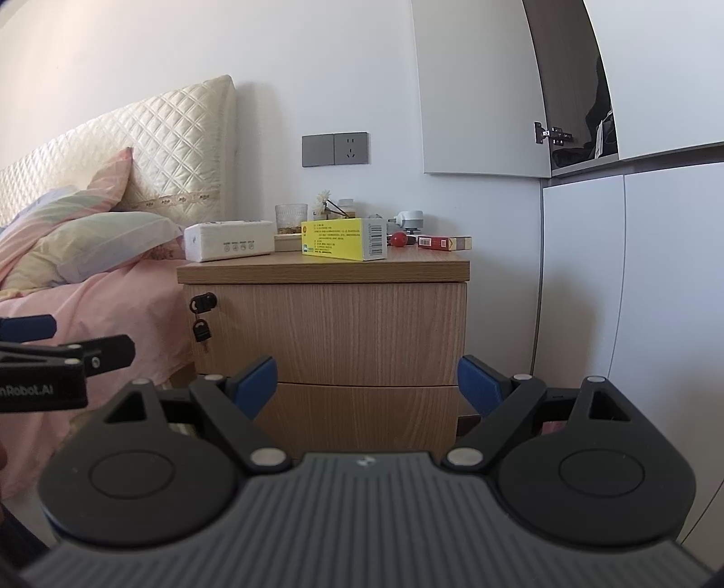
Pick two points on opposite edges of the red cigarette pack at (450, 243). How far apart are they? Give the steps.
Physical size ≈ 10.0 cm
Edges: (415, 242), (472, 244)
Size in the image = √((472 - 415)² + (244 - 242)²) = 57 px
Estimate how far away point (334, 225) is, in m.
0.453
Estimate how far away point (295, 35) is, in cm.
77.1
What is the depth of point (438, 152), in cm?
79.7
